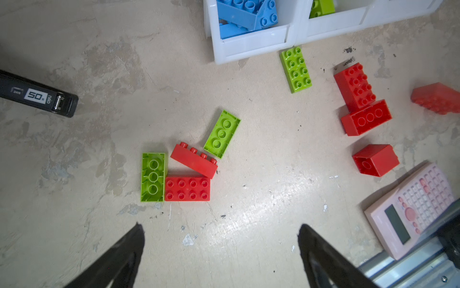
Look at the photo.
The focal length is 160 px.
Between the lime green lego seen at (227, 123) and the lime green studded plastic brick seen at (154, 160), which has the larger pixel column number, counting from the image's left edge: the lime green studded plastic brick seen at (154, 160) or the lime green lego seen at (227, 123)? The lime green lego.
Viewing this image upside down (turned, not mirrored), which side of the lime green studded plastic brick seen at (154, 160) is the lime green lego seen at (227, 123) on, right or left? Left.
